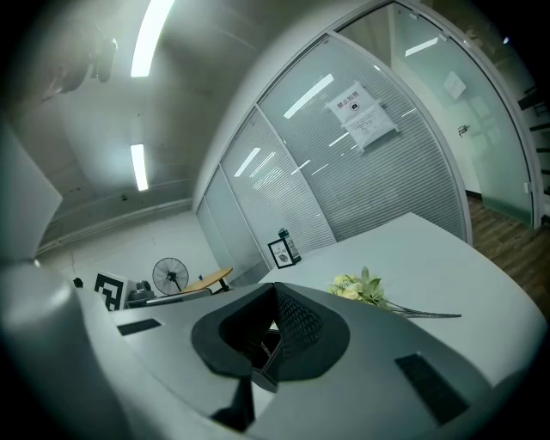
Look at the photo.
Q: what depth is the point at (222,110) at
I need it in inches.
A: 63.1 in.
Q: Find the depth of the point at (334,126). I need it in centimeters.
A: 84.7 cm.
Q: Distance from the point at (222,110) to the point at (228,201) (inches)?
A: 59.2 in.
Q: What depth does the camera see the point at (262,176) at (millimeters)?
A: 1474 mm.
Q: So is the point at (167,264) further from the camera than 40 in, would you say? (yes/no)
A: Yes.
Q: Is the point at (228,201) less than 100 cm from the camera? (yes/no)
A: No.
